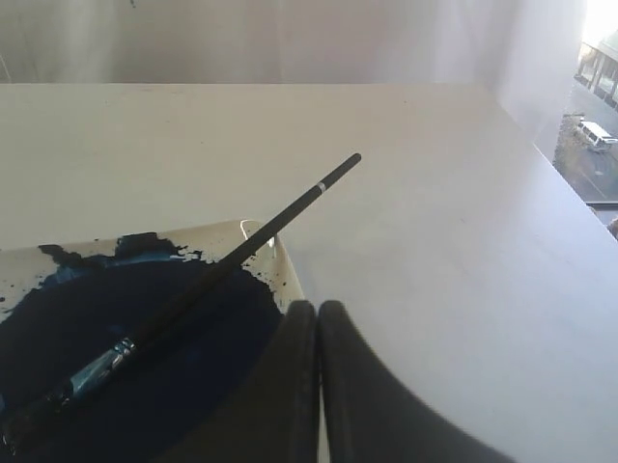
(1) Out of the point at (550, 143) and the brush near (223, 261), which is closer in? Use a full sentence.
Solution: Looking at the point at (550, 143) and the brush near (223, 261), what sits nearer the lens is the brush near (223, 261).
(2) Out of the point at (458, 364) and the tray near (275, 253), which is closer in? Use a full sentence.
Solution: Looking at the point at (458, 364) and the tray near (275, 253), what sits nearer the lens is the point at (458, 364).
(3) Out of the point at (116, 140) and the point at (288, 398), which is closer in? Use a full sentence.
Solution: Looking at the point at (116, 140) and the point at (288, 398), what sits nearer the lens is the point at (288, 398).
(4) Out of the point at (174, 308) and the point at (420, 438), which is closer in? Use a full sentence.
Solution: Looking at the point at (174, 308) and the point at (420, 438), what sits nearer the lens is the point at (420, 438).
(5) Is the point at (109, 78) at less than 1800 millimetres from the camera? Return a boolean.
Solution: True
